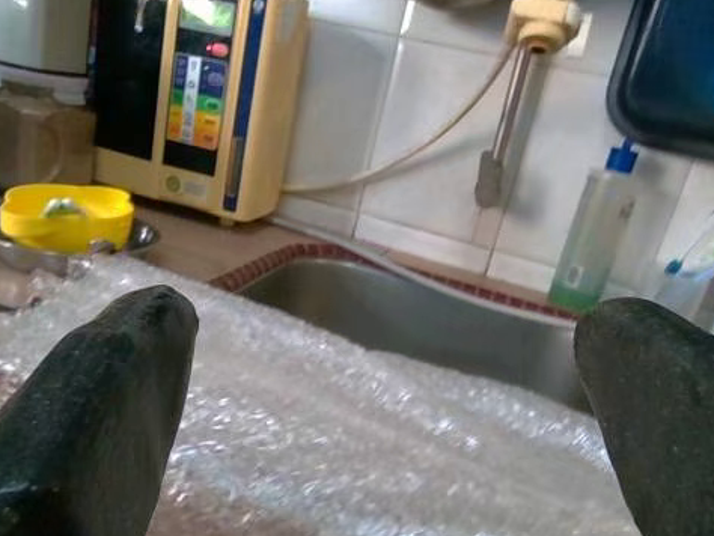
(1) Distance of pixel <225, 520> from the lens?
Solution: 0.307 metres
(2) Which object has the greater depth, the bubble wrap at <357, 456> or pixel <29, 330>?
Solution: pixel <29, 330>
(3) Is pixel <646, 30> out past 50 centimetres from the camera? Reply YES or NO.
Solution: YES
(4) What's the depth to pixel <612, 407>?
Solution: 0.095 metres
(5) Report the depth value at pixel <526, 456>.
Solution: 0.354 metres
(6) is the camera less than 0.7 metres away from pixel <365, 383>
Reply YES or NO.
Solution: YES
